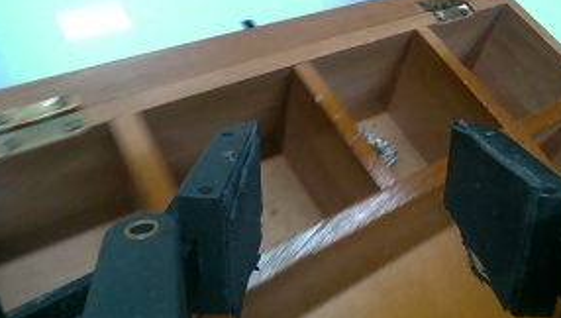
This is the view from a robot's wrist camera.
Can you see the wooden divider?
yes
